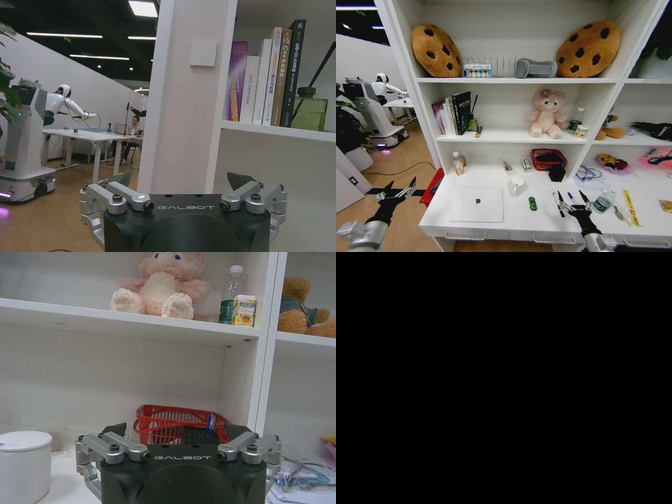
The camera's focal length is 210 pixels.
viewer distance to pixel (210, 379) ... 68.3 cm
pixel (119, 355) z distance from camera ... 66.9 cm
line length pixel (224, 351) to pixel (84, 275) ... 51.6 cm
